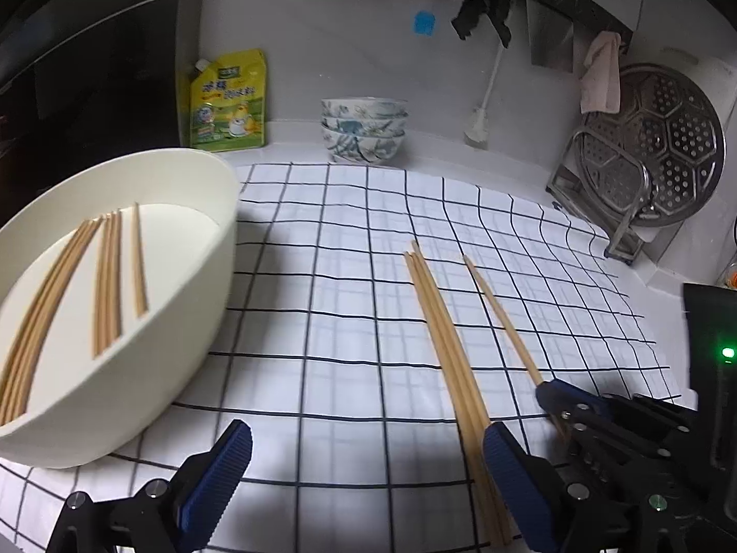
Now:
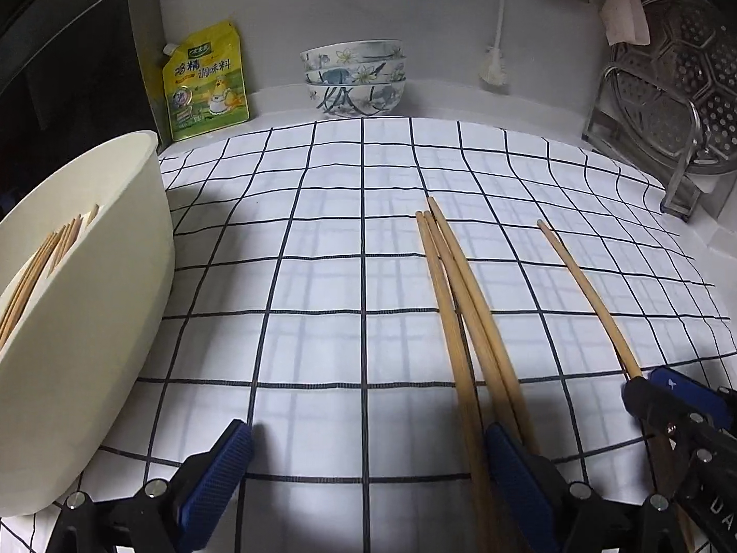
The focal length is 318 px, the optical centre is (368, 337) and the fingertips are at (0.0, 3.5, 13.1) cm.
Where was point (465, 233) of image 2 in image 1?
[442, 270]
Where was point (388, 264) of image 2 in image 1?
[390, 288]
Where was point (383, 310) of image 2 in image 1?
[388, 318]
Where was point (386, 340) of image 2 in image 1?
[391, 337]
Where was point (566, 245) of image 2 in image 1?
[516, 283]
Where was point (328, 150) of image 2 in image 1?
[340, 191]
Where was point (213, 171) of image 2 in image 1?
[243, 193]
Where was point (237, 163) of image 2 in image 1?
[263, 190]
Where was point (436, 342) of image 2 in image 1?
[424, 341]
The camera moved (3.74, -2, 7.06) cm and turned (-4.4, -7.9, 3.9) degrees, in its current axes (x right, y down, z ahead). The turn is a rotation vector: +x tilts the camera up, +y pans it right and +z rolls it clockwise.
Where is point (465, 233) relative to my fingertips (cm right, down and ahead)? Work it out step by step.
Same point in image 1: (442, 270)
Lens distortion: too large to triangulate
Depth by eye ≈ 18.8 cm
Right of the camera ≈ 6.2 cm
Down from the camera ≈ -6.6 cm
From the fingertips = (right, down, depth) - fingertips = (6.2, -6.6, 18.8) - (0.0, 3.5, 13.1) = (6.2, -10.1, 5.7) cm
Between the fingers? no
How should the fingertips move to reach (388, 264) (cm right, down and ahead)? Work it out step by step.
Same point in image 1: (390, 288)
Lens distortion: small
With the camera's turn undone = (390, 288) rotated by (4.4, 7.9, -3.9) degrees = (431, 258)
Shift in x = 431 - 388 = 43 px
Pixels from centre = 431 - 368 = 63 px
Depth = (focal length · move right - pixels from centre · move ahead) / shift = (318 · 3.74 - 63 · 7.06) / 43 = (1189.32 - 444.78) / 43 = 744.54 / 43 = 17.3 cm
Right of the camera = (x - centre x) · depth / focal length = (388 - 368) · 17.3 / 318 = 1.1 cm
Down from the camera = (y - centre y) · depth / focal length = (264 - 337) · 17.3 / 318 = -4.0 cm
From the fingertips = (right, down, depth) - fingertips = (1.1, -4.0, 17.3) - (0.0, 3.5, 13.1) = (1.1, -7.5, 4.2) cm
Between the fingers? no
